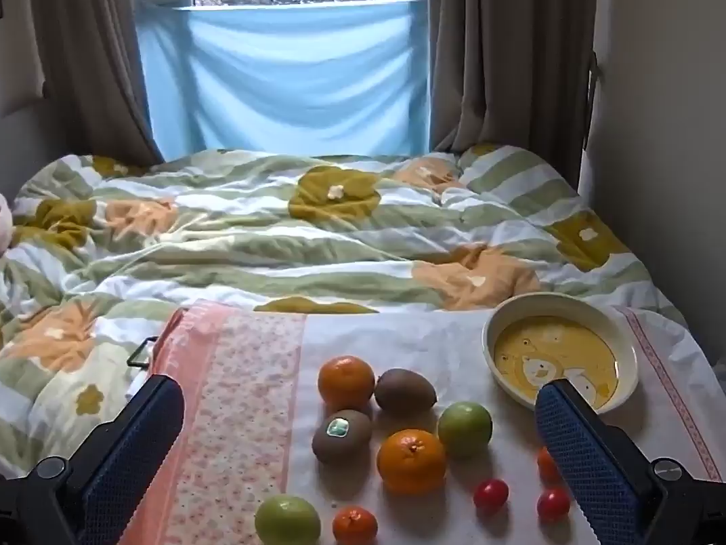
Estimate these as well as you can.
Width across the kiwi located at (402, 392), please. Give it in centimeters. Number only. 6.0
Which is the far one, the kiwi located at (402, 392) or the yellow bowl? yellow bowl
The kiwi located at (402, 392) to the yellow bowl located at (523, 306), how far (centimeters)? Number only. 21.4
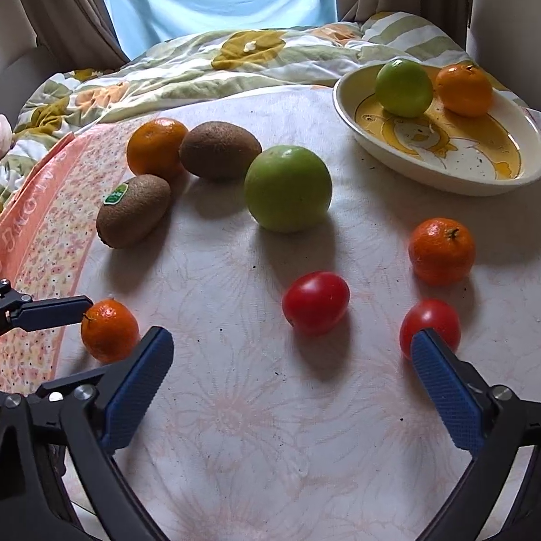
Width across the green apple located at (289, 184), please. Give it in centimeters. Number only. 5.0
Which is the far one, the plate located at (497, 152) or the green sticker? plate
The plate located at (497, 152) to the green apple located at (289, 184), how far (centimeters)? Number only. 19.7
